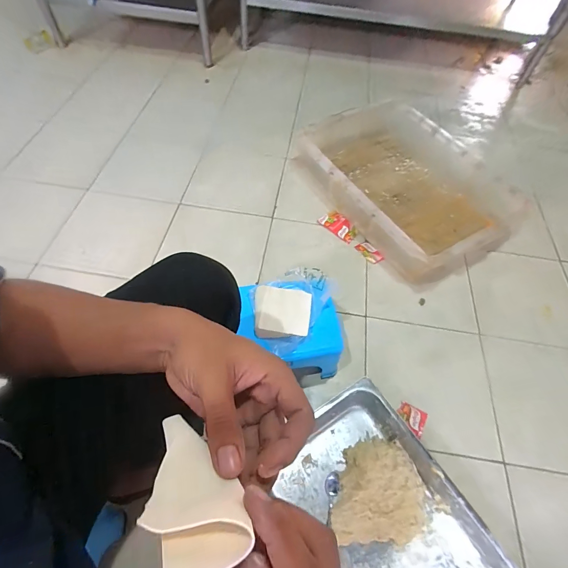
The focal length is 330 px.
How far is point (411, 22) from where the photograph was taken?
158.9cm

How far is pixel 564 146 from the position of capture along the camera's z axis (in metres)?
1.44

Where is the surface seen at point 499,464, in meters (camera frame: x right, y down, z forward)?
(0.463, 0.388, 0.705)

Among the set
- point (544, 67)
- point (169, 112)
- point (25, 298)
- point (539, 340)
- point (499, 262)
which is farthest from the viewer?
point (544, 67)

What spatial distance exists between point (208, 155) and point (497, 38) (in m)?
1.68

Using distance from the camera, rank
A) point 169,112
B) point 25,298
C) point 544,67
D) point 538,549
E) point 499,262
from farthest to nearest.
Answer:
point 544,67, point 169,112, point 499,262, point 538,549, point 25,298

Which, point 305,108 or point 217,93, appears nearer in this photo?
point 217,93

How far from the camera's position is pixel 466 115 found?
57.52 inches

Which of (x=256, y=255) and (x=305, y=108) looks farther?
(x=305, y=108)

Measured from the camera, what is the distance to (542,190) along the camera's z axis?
1575mm

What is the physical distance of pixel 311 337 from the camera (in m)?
0.66

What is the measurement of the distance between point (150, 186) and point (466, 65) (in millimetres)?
1835

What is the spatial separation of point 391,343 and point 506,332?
13.35 inches

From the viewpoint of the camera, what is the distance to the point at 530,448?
0.73m

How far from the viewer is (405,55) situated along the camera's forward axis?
5.819ft

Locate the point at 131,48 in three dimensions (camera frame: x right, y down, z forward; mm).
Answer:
(-791, -1221, 1697)

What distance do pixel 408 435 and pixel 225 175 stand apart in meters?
1.00

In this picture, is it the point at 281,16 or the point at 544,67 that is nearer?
the point at 281,16

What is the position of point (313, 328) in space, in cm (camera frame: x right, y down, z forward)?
(6.0, 9.2, 67.3)

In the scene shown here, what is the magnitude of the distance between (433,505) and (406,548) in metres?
0.09

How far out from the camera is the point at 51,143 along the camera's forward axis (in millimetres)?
1185

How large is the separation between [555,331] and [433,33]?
1.58 m

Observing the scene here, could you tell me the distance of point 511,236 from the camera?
3.522ft
